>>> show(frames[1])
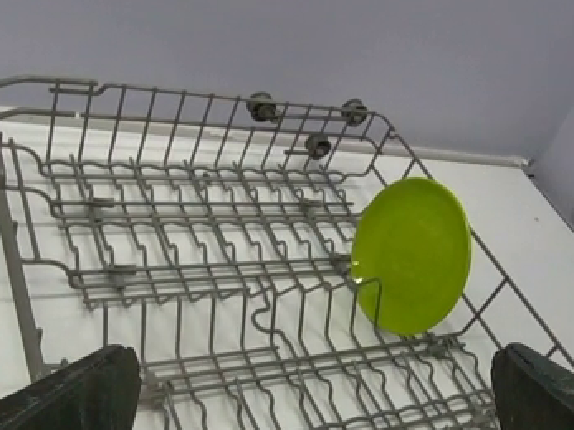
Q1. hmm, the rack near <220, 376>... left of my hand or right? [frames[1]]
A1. Left

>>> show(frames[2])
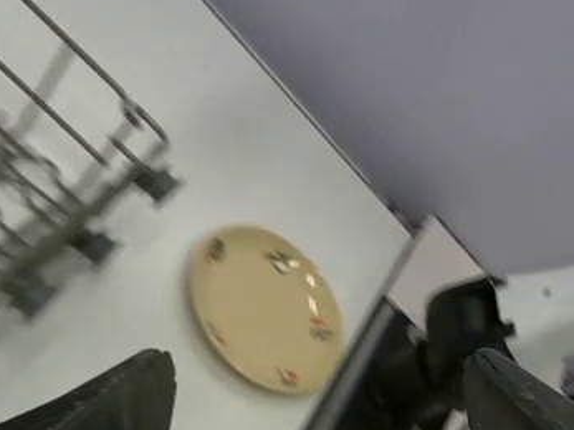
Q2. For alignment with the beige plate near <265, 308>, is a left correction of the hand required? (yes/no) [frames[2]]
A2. Yes

